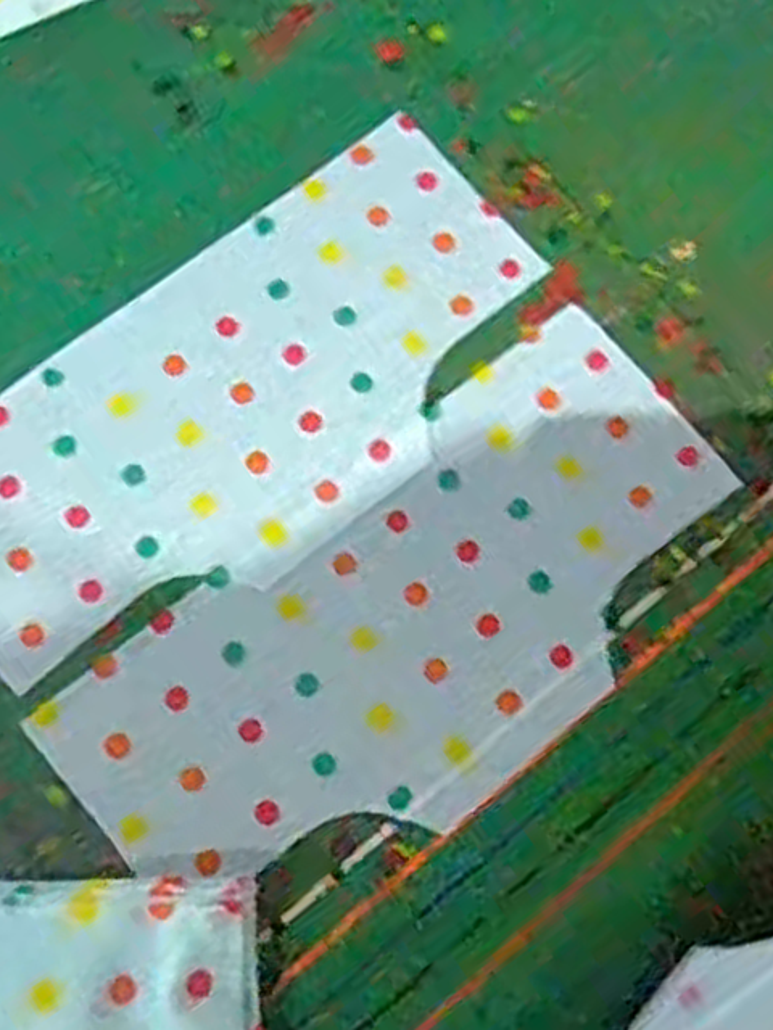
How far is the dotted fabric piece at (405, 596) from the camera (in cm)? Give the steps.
Edge pixels: (124, 859), (692, 428)
Actual size ≈ 28.2 cm
Size in pixels = √((692 - 124)² + (859 - 428)²) = 713 px
Focal length ≈ 1180 px
Depth = focal length × actual size / size in pixels = 1180 × 28.2 / 713 = 46.7 cm
